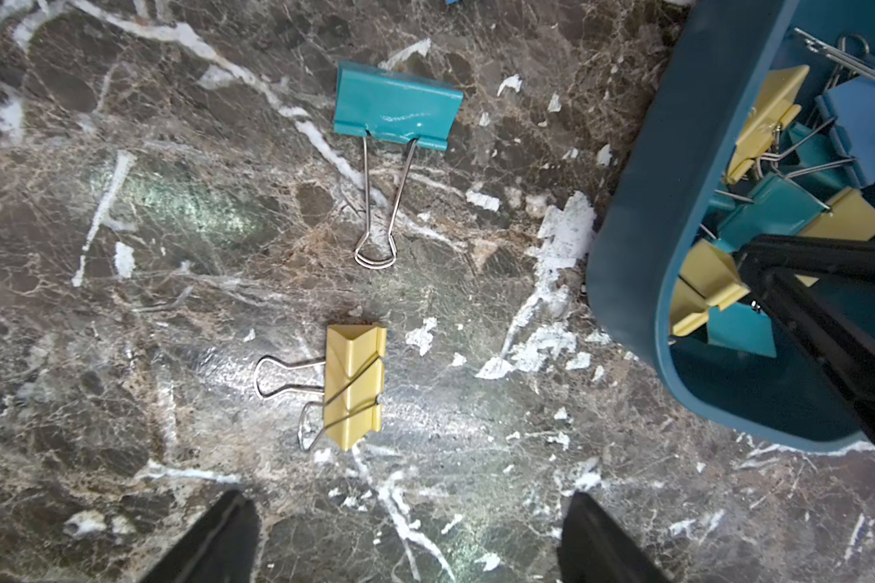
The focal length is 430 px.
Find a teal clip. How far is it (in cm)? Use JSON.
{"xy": [391, 106], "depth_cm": 17.7}
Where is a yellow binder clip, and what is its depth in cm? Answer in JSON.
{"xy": [352, 361], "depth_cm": 18.8}
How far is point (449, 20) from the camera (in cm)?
18.9
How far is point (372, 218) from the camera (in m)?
0.199
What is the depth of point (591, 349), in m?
0.242
